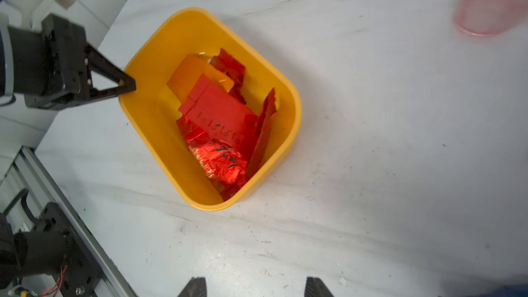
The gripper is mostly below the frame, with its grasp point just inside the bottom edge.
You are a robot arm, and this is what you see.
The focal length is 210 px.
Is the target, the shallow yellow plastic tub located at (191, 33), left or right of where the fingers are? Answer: Left
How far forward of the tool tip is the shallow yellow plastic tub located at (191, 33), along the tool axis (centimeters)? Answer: 29.8 centimeters
